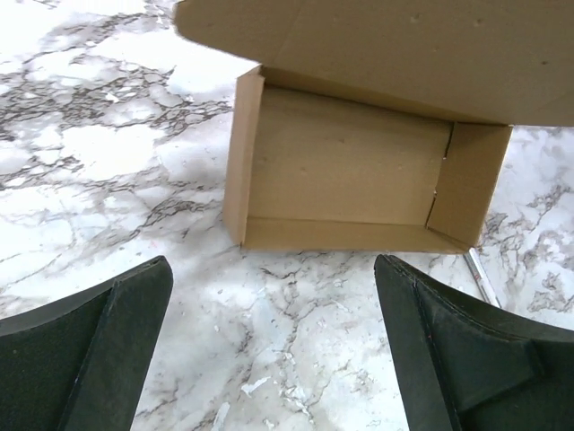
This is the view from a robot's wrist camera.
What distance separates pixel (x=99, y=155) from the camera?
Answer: As far as I can tell, pixel (x=99, y=155) is 23.6 centimetres from the camera.
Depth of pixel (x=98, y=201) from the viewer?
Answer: The range from the camera to pixel (x=98, y=201) is 22.7 centimetres.
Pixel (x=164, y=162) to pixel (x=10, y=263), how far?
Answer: The 3D distance between pixel (x=164, y=162) and pixel (x=10, y=263) comes to 11.0 centimetres.
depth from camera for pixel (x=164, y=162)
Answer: The image puts pixel (x=164, y=162) at a depth of 25.2 centimetres.
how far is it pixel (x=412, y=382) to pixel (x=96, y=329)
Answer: The distance of pixel (x=412, y=382) from pixel (x=96, y=329) is about 9.3 centimetres.
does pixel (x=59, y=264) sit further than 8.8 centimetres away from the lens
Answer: Yes
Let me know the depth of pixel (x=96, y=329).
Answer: Seen from the camera, pixel (x=96, y=329) lies at a depth of 9.0 centimetres.
